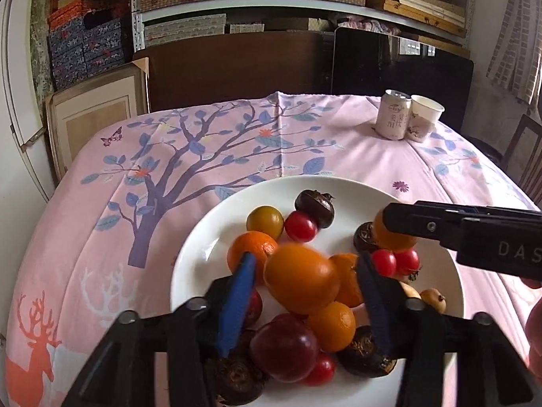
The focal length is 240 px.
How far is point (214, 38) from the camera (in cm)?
85.8
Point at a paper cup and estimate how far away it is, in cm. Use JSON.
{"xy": [426, 111], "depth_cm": 41.3}
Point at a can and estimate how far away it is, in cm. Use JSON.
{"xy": [393, 114], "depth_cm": 42.3}
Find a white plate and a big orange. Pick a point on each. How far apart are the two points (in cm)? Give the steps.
White plate: at (351, 404), depth ~ 12.7 cm
Big orange: at (301, 277), depth ~ 14.0 cm
Difference in the image plane ~ 10.8 cm
Depth difference = 14.0 - 12.7 = 1.3 cm
Total distance = sqrt(difference in the image plane**2 + depth difference**2) = sqrt(10.8**2 + 1.3**2) = 10.9 cm
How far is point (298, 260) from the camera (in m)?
0.147
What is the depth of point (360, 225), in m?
0.243
